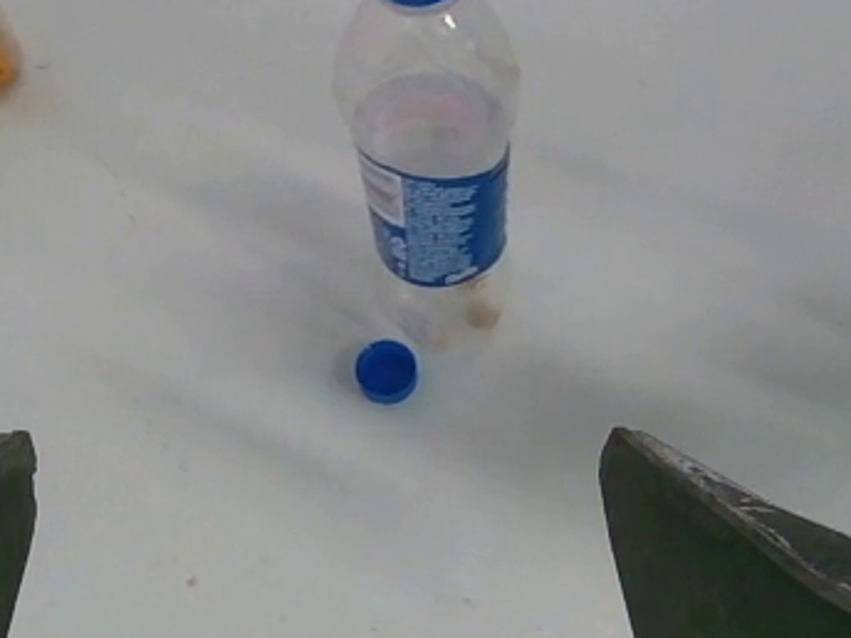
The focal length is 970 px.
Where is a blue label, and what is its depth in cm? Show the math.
Pixel: (439, 228)
Endpoints: (372, 220), (505, 220)
Size in pixels = 505 - 372 = 133 px
Real size: about 5.5 cm
Depth = focal length * real size / size in pixels = 970 * 5.5 / 133 = 40.1 cm
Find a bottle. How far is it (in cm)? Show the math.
Pixel: (424, 72)
Endpoints: (358, 143), (515, 107)
Size in pixels = sqrt((515 - 358)^2 + (143 - 107)^2) = 161 px
Real size: about 5.8 cm
Depth = focal length * real size / size in pixels = 970 * 5.8 / 161 = 34.9 cm
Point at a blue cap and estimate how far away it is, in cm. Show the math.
Pixel: (384, 369)
Endpoints: (354, 373), (416, 373)
Size in pixels = 416 - 354 = 62 px
Real size: about 3.0 cm
Depth = focal length * real size / size in pixels = 970 * 3.0 / 62 = 46.9 cm
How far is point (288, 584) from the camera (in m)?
0.439
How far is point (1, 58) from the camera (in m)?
0.580
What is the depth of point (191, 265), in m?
0.528
